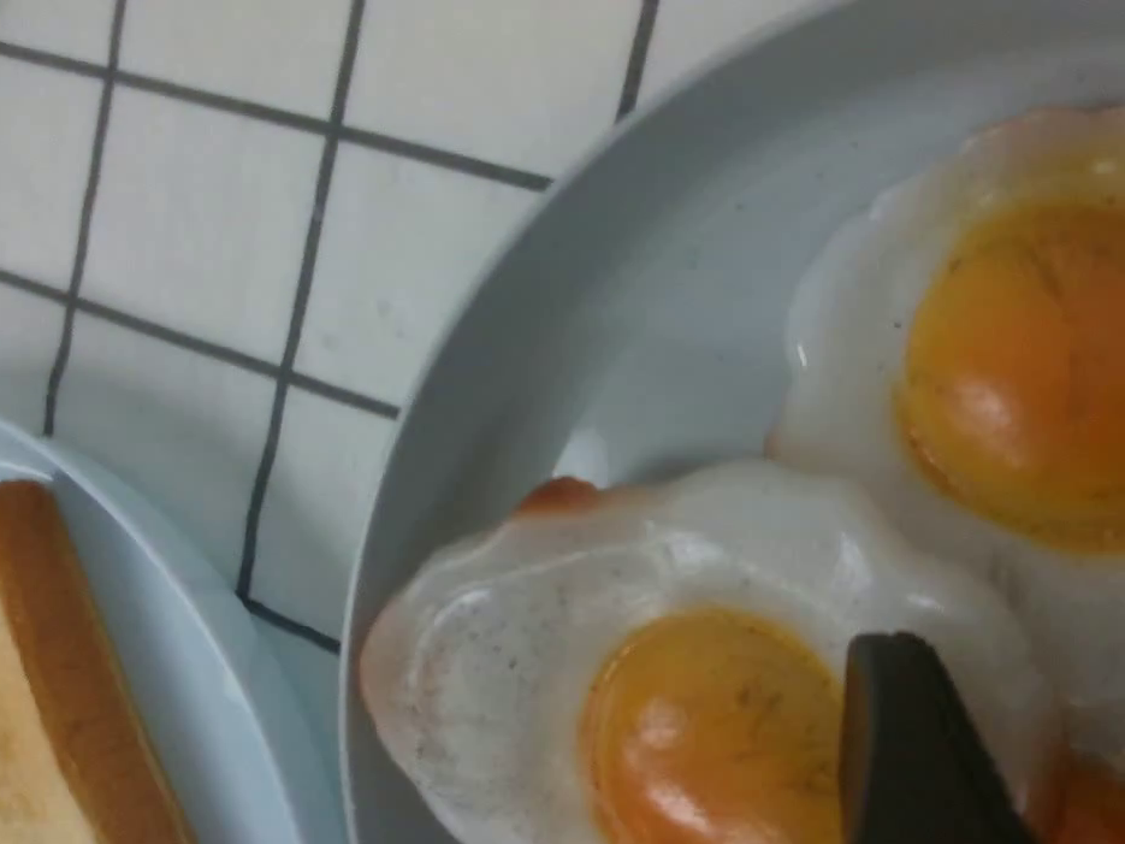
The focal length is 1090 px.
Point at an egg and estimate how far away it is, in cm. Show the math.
Pixel: (602, 657)
Opposite edges: (359, 663), (1035, 663)
Size in the image = 1035 − 359 = 676 px
Real size ≈ 8.9 cm
Distance from the camera = focal length × real size ÷ size in the image = 1090 × 8.9 ÷ 676 = 14.4 cm
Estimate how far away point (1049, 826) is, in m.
0.129
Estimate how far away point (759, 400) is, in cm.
14.7
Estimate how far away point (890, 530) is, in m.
0.133
